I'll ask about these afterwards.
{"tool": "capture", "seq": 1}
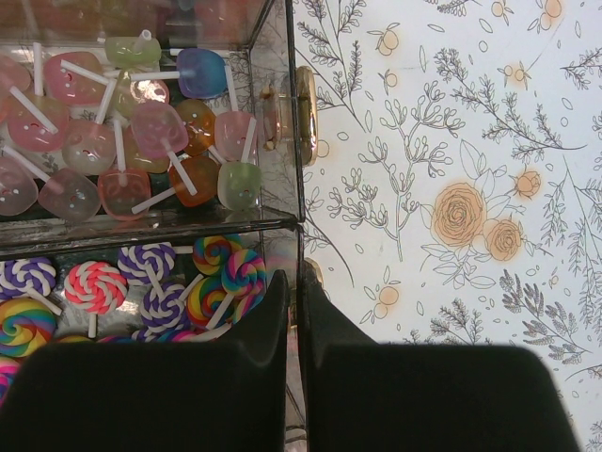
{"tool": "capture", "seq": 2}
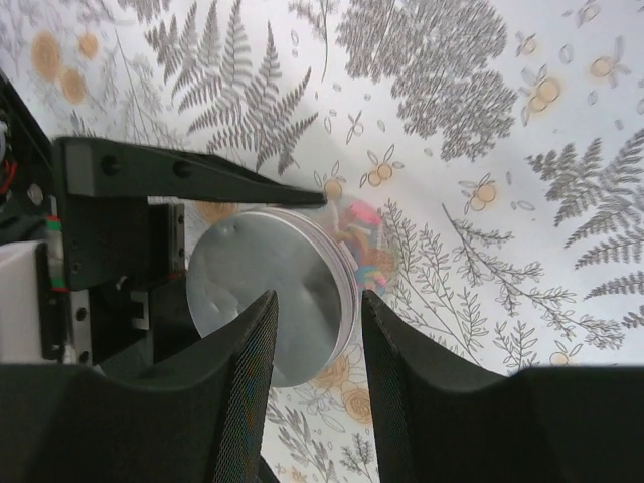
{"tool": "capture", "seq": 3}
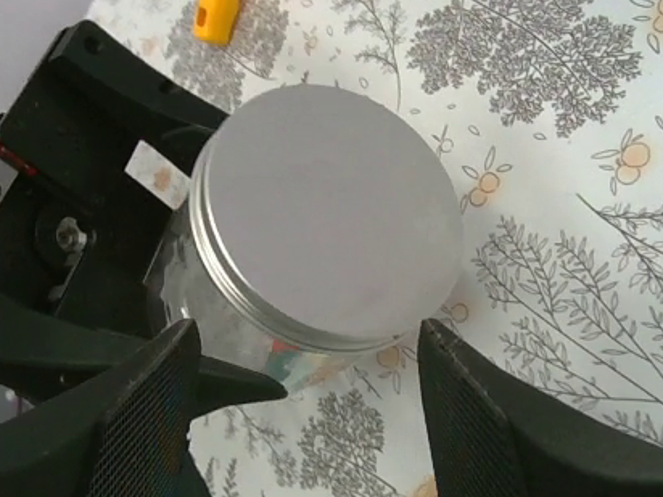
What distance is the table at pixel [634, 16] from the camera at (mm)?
Along the camera's viewing axis, the table at pixel [634, 16] is 250 mm out.
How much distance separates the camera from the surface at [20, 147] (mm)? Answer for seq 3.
As far as I can tell, the surface at [20, 147] is 227 mm from the camera.
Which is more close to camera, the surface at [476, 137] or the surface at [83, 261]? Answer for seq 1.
Of the surface at [476, 137] and the surface at [83, 261], the shallower in depth is the surface at [83, 261].
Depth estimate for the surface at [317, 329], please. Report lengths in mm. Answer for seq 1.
The surface at [317, 329] sits 87 mm from the camera.
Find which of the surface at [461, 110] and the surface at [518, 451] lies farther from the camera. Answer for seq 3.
Of the surface at [461, 110] and the surface at [518, 451], the one with the larger depth is the surface at [461, 110].
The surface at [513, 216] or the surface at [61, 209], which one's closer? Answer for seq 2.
In the depth comparison of the surface at [61, 209] and the surface at [513, 216], the closer one is the surface at [61, 209].
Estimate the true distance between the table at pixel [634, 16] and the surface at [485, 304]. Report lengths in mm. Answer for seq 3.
Between the table at pixel [634, 16] and the surface at [485, 304], the distance is 128 mm.
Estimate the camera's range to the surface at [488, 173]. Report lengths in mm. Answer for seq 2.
The surface at [488, 173] sits 222 mm from the camera.
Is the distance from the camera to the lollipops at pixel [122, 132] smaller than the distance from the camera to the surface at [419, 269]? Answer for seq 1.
yes
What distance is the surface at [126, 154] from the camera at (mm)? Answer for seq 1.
From where the picture was taken, the surface at [126, 154] is about 144 mm away.
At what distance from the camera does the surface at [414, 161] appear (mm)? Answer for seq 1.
Seen from the camera, the surface at [414, 161] lies at a depth of 210 mm.
